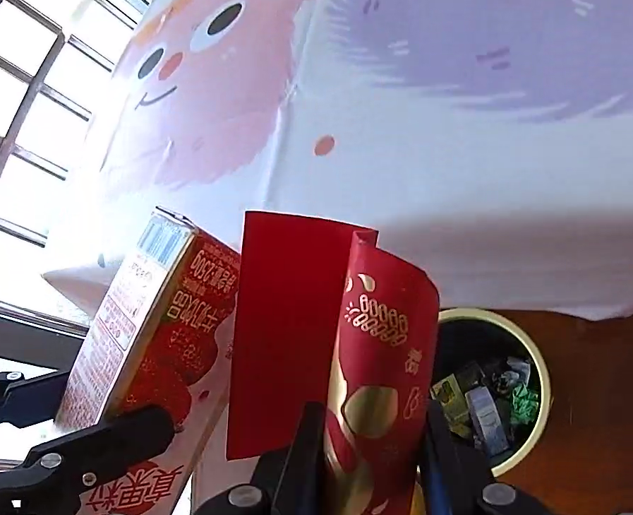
> Please compute the straight-line distance between the surface at (520, 398) and the surface at (182, 20). Report lengths in m. A rough figure will do. Just the number.
0.70
> camera-to-surface at (520, 398) minus camera-to-surface at (354, 467)? Report lengths in m. A rough figure will do. Just the number.
0.51
> Find the depth of the surface at (182, 20). Report lengths in m. A rough figure will do. Just the number.
0.44
> How far off is the surface at (356, 345) from whoever took this picture? Report lengths in m. A rough figure will do. Just the number.
0.09
